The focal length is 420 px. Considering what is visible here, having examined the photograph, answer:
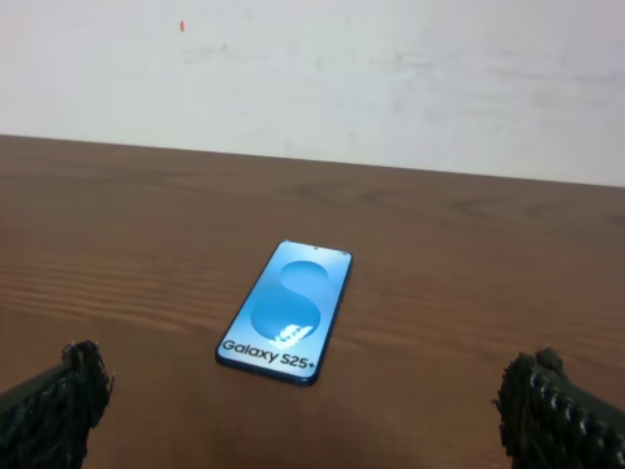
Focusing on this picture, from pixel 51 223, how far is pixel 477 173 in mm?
542

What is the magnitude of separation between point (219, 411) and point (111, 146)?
47.4 centimetres

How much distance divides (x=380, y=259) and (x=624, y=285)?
235 mm

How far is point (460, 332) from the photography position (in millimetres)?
340

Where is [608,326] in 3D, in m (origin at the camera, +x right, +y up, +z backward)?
(0.250, -0.078, -0.360)

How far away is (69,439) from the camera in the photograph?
8.7 centimetres

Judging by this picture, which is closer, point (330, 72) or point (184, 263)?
point (184, 263)

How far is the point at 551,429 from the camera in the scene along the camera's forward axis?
8.0 centimetres

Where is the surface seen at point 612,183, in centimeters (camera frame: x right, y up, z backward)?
(42.8, 7.3, -60.8)

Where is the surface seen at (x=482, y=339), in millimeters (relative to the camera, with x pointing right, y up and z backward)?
(134, -83, -337)

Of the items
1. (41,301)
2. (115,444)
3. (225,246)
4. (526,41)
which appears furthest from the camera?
(526,41)

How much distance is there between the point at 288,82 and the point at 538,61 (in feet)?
1.03

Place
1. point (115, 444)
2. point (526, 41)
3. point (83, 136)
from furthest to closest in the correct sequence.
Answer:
point (83, 136) → point (526, 41) → point (115, 444)

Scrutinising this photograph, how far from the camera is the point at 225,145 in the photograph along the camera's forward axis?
604mm

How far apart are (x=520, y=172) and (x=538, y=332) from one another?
1.073ft

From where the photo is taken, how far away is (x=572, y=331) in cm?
35.2

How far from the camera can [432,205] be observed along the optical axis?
52.1 cm

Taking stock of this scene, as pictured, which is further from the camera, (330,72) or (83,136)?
(83,136)

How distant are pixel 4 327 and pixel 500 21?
1.939ft

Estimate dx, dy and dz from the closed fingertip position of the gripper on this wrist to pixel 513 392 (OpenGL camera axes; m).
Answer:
(0.047, -0.001, 0.002)

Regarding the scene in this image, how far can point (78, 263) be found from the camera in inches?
14.86

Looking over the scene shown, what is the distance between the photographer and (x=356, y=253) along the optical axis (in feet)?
1.39

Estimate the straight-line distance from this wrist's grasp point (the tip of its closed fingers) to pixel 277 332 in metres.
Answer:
0.22

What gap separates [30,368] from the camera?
0.28 meters

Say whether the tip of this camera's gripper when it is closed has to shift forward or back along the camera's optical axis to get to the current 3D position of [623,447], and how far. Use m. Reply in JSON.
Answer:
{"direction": "back", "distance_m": 0.032}

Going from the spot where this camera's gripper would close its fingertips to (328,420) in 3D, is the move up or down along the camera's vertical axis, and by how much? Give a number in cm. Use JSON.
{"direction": "down", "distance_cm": 8.3}

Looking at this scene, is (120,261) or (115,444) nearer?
(115,444)
